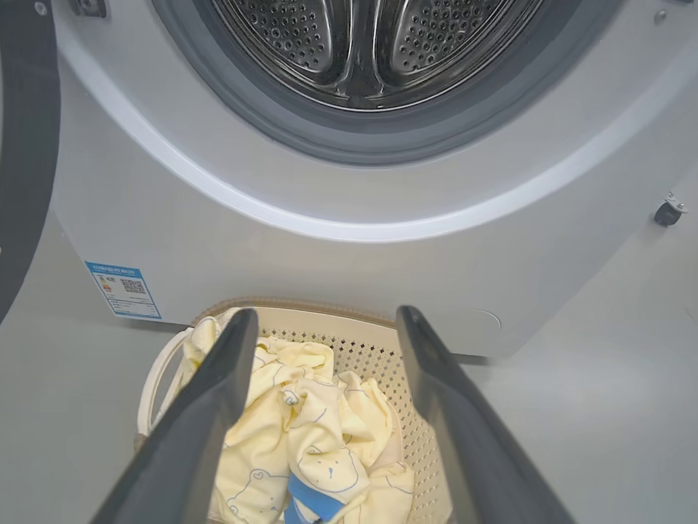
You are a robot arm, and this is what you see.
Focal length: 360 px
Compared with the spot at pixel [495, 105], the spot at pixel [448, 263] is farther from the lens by 10 cm.
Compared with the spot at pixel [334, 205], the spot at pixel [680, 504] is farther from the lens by 16 cm.
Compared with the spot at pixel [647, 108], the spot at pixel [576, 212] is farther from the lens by 7 cm.
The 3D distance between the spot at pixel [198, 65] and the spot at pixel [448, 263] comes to 26 cm.
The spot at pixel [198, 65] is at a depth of 21 cm.
